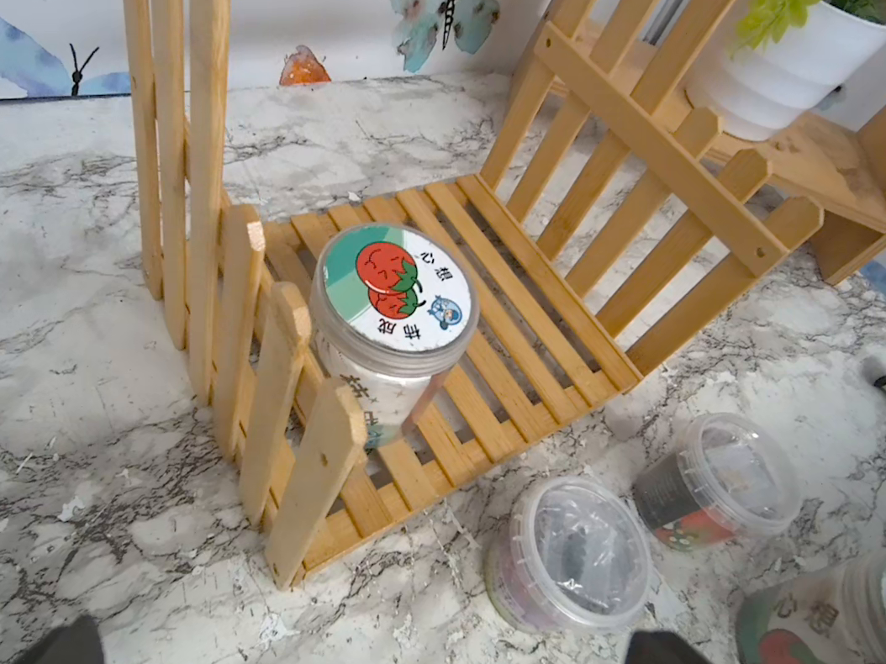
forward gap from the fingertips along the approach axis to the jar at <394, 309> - 17.8 cm.
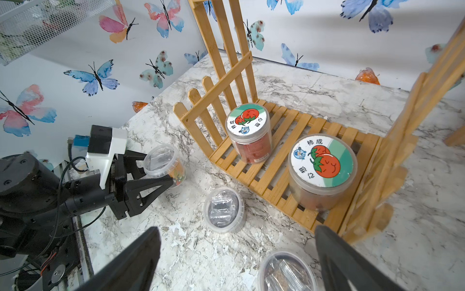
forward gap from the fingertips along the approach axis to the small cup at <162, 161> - 20.5 cm.
